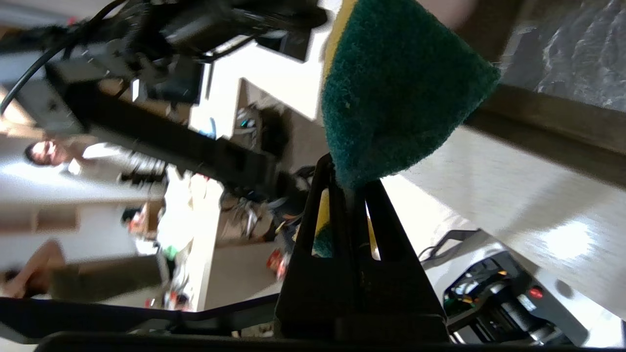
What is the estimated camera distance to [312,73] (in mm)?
680

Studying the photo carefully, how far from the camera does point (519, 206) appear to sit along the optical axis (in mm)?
332

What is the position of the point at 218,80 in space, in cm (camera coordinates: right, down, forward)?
(-38.4, -38.1, 124.7)

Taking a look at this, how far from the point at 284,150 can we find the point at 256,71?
4.713 ft

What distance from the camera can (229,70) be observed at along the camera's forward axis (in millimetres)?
1142

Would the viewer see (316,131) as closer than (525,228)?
No

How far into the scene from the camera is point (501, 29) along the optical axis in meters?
0.516

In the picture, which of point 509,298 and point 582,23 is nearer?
point 582,23

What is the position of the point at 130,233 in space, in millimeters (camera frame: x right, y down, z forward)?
(-2631, 798, 4462)

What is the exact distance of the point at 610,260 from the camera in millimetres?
273

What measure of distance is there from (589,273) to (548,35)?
1.258ft

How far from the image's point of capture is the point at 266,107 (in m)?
2.456

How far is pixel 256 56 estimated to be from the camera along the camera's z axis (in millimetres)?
934

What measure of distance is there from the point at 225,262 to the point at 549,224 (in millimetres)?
2012

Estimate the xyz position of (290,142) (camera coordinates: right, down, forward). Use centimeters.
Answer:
(-18.5, -25.6, 233.1)

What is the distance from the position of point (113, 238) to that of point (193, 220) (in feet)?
11.746

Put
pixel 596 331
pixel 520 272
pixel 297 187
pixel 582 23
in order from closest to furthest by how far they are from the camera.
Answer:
pixel 582 23
pixel 297 187
pixel 596 331
pixel 520 272

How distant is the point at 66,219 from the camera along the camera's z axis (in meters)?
4.062

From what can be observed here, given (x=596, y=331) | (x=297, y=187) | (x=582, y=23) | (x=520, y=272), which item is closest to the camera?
(x=582, y=23)

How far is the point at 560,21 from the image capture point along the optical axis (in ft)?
1.556

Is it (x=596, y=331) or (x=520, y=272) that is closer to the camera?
(x=596, y=331)

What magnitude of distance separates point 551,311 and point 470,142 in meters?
0.750

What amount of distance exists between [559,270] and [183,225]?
1572mm
